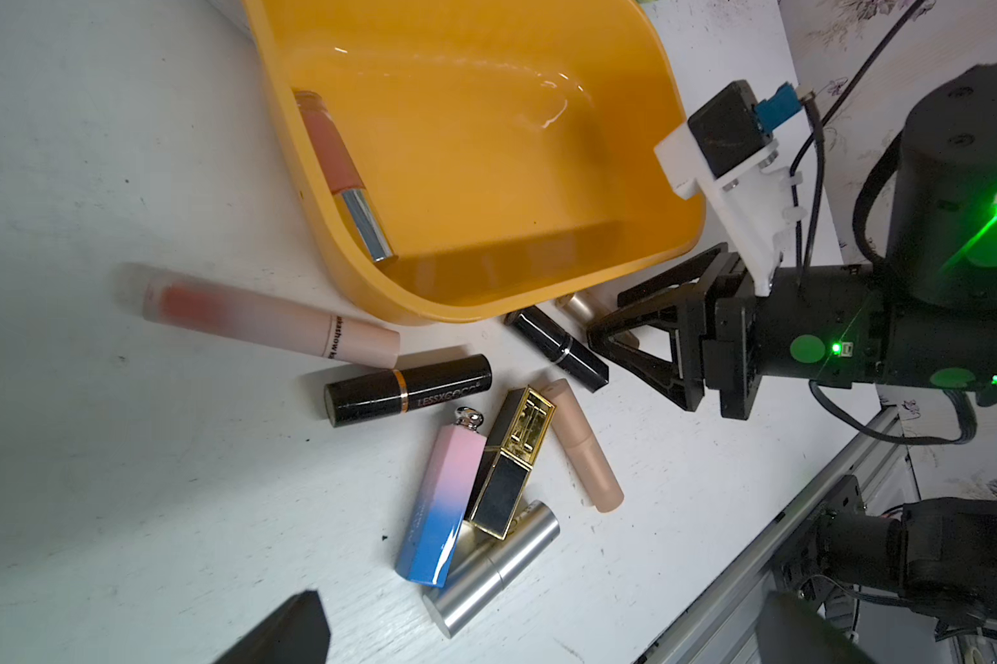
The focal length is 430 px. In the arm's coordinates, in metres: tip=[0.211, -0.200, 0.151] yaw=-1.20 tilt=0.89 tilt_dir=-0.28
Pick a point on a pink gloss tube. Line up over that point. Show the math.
Pink gloss tube: pixel (191, 303)
Where the gripper would land: (378, 535)
Gap right in the image: about -0.079 m
Gap up in the image: about 0.087 m
Image right, in the arm's axes = (cos(yaw), sin(yaw)) = (cos(-1.20), sin(-1.20)) = (0.362, -0.932)
Image up, in the arm's axes = (-sin(yaw), cos(yaw)) = (0.932, 0.362)
Move = gap right * image right + gap up * image up = -0.079 * (0.362, -0.932) + 0.087 * (0.932, 0.362) = (0.052, 0.105) m
Goal = tip + move = (0.211, -0.200) + (0.052, 0.105) = (0.263, -0.095) m
Distance to move = sqrt(0.052^2 + 0.105^2) = 0.117 m
Lined up to begin with (within 0.02 m)? 0.117 >= 0.02, so no
